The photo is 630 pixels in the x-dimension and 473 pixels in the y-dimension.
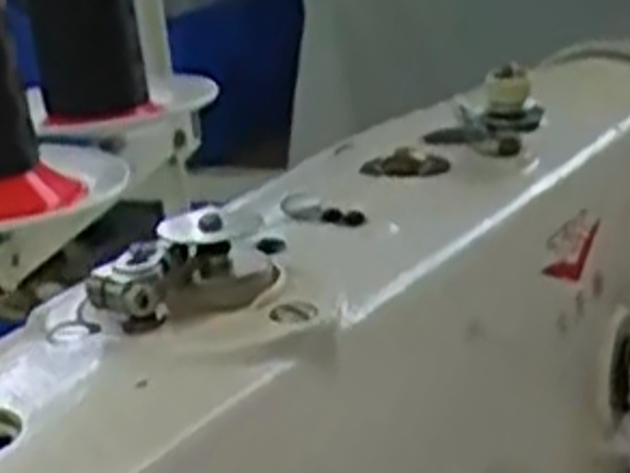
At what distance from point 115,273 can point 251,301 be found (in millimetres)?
33

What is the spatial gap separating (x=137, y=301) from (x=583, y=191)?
198mm

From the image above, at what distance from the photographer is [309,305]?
30.2 centimetres

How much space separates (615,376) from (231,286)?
19.6cm

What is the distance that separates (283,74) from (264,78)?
0.145 feet

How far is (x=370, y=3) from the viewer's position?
1344 mm

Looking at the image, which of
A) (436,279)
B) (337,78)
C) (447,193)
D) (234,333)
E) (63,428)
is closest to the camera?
(63,428)

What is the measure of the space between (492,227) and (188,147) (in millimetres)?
421

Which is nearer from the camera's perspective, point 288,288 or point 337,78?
point 288,288

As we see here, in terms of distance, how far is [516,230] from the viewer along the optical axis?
0.386 m

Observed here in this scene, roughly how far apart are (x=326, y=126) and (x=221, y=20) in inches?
7.81

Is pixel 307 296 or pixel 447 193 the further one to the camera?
pixel 447 193

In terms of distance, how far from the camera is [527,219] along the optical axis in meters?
0.393

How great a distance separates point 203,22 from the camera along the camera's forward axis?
5.481 ft

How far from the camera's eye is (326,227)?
353 millimetres

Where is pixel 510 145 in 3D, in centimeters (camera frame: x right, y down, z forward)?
(6.3, -2.9, 41.1)

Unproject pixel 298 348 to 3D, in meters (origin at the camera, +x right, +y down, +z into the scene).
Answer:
(-0.004, 0.025, 0.291)

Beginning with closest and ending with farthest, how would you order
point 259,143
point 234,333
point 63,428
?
1. point 63,428
2. point 234,333
3. point 259,143

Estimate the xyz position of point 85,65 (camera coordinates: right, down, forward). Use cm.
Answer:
(-11.6, -8.6, 67.4)

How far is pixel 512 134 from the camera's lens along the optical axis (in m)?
0.410

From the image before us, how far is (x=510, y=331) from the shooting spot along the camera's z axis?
1.223ft

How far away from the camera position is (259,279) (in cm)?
31.4

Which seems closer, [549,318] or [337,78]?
[549,318]
